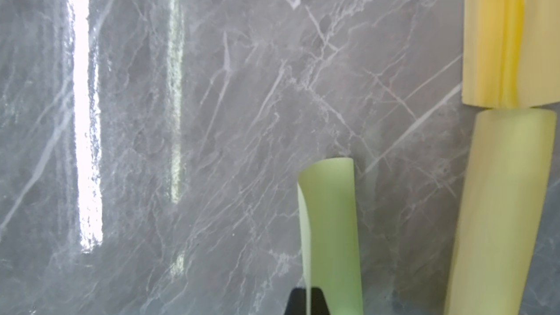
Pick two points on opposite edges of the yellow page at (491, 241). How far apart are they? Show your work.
Actual span ≈ 3.4 cm
Endpoints: (456, 235), (533, 248)
Span in the image = √((533 - 456)² + (248 - 235)²) = 78 px
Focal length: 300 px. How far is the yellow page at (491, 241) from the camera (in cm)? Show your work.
Depth = focal length × actual span / span in the image = 300 × 3.4 / 78 = 13.1 cm
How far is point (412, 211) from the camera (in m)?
0.132
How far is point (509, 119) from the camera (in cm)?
11.6
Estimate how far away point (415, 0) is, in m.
0.116
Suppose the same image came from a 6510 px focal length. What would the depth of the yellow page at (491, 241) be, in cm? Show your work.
Depth = focal length × actual span / span in the image = 6510 × 3.4 / 78 = 283.8 cm
